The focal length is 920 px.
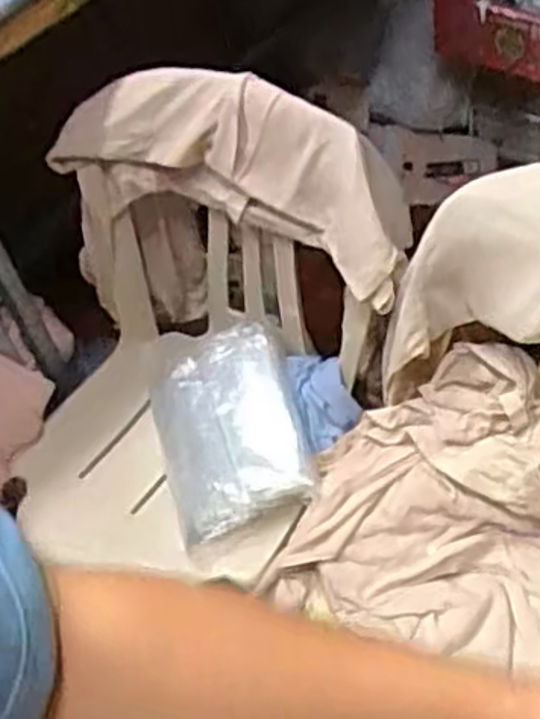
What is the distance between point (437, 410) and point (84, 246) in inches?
20.75

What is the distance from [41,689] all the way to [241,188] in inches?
30.62

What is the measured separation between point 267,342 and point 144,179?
0.267 metres

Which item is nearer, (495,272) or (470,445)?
(495,272)

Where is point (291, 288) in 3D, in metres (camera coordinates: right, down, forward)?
(0.031, -0.091, 1.187)

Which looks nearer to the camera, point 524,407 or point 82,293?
point 524,407

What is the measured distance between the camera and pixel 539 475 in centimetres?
95.8

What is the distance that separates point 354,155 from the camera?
0.981m

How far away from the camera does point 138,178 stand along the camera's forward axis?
1137 millimetres

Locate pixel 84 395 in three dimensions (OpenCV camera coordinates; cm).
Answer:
(-24.0, 4.7, 125.4)

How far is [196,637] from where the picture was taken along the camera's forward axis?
40.9cm

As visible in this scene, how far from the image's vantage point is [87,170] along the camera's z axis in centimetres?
114.2

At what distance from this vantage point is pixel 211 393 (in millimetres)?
1191

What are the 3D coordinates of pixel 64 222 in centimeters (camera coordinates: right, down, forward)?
(-26.4, -18.0, 124.7)

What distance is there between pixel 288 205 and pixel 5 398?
447 millimetres

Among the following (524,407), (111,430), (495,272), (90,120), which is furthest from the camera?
(111,430)

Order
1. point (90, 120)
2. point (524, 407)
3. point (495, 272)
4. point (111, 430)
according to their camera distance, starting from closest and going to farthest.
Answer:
point (495, 272)
point (524, 407)
point (90, 120)
point (111, 430)

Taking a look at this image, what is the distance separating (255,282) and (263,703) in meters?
0.844

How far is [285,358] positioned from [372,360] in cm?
12.3

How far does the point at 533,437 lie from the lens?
1.019 metres

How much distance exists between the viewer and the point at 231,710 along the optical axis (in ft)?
1.341

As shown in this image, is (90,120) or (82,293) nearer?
(90,120)

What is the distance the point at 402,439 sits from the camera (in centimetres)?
108.0
